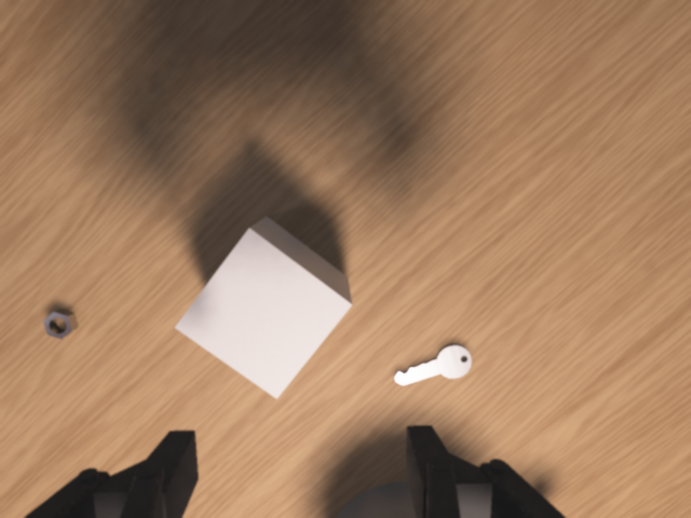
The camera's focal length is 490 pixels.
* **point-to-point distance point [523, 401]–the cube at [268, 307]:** 6.2 inches
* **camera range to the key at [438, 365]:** 10.2 inches
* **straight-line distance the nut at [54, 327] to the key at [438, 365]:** 7.9 inches
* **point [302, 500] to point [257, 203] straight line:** 6.6 inches
